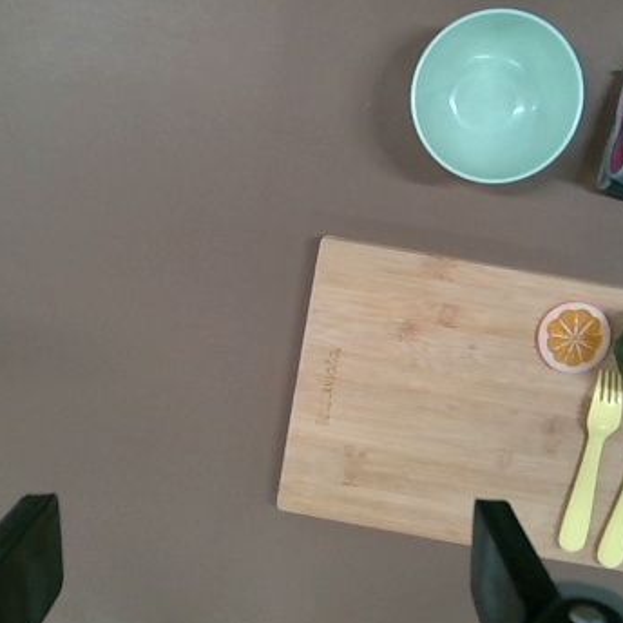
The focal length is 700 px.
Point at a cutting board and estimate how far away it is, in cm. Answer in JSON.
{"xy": [430, 408], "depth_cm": 57.2}
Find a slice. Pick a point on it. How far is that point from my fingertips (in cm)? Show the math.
Where the fingertips would meet: at (273, 517), depth ≈ 16.4 cm
Slice: at (575, 330), depth ≈ 55.0 cm
Forward = object depth − fingertip depth = 55.0 − 16.4 = 38.6 cm
Right of the fingertips ≈ 21.1 cm
Down from the fingertips ≈ -0.6 cm
Distance = √(forward² + right² + down²) = √(38.6² + 21.1² + (-0.6)²) = 44.0 cm
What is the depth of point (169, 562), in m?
0.62
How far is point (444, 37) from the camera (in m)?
0.49
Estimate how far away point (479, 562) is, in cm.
14.1
